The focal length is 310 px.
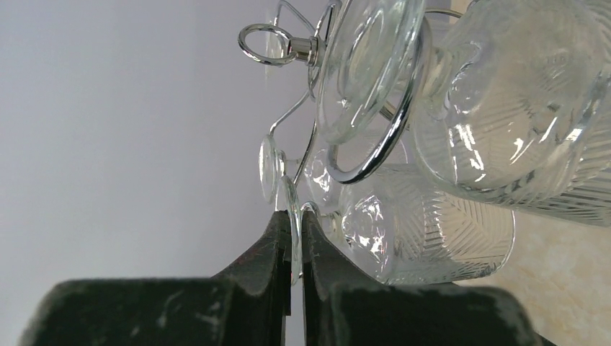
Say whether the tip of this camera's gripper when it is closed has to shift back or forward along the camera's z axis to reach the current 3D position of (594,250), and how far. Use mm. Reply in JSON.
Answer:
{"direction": "forward", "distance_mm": 169}

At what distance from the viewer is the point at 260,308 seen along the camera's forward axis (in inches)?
1.71

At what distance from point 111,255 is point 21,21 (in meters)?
0.399

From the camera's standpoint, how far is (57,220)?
0.513m

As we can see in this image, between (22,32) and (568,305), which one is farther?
(22,32)

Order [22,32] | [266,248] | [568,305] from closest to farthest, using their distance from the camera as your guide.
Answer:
[266,248] → [568,305] → [22,32]

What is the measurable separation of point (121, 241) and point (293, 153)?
34.0 centimetres

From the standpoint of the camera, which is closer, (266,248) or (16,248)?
(266,248)

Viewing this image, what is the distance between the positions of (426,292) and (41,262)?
0.673 meters

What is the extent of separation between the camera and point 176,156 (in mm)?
547

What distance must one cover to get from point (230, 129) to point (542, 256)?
49.8cm

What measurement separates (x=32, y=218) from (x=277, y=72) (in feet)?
1.572

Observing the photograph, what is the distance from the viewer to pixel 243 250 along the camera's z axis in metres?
0.586

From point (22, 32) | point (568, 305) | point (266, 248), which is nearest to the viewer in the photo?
point (266, 248)

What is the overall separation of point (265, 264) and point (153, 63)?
0.553 m

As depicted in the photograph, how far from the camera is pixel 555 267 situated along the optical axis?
35.6 centimetres

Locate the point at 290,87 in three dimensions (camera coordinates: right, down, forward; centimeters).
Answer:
(-2.9, -16.3, 58.0)

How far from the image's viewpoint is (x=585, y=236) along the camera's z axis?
12.92 inches

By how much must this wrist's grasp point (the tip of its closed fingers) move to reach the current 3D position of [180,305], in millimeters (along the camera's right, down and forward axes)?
(-9, -7, -117)

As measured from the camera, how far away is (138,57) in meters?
0.523

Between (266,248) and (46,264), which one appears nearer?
(266,248)

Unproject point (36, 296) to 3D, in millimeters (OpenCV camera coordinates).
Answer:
(-450, 203, 515)

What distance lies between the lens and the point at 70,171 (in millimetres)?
512

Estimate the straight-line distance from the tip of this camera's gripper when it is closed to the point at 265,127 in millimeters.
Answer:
447

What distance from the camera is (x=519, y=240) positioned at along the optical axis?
1.322ft

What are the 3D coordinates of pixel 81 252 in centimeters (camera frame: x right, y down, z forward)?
(-38.2, 13.2, 52.4)

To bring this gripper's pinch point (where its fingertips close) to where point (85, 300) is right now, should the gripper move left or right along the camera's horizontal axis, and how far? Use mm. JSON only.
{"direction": "left", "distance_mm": 19}
